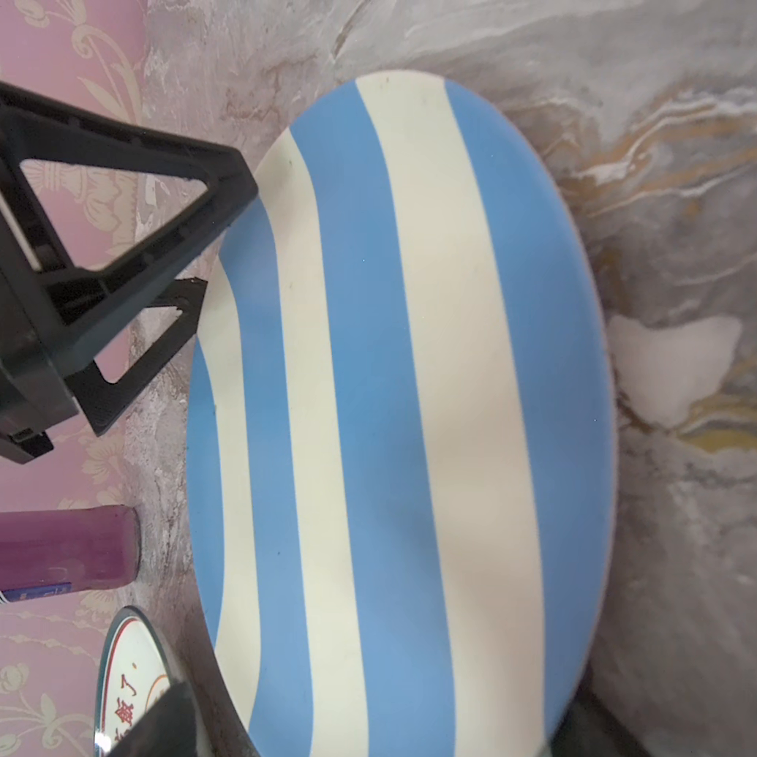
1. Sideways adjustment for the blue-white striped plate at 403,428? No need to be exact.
Right: 10 mm
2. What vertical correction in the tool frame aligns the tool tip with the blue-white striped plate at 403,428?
Up: 30 mm
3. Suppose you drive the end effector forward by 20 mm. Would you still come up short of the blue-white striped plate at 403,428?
Yep
